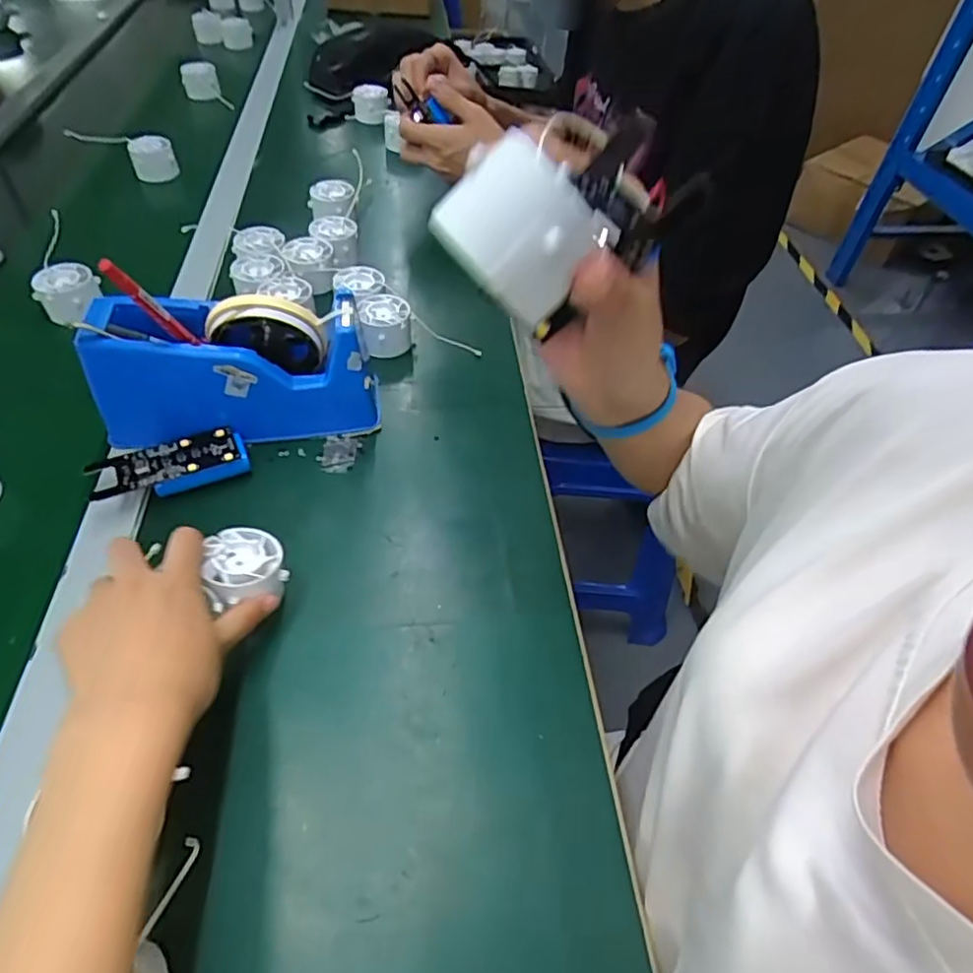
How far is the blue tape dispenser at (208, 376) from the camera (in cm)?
46.7
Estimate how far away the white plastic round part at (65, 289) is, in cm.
57.5
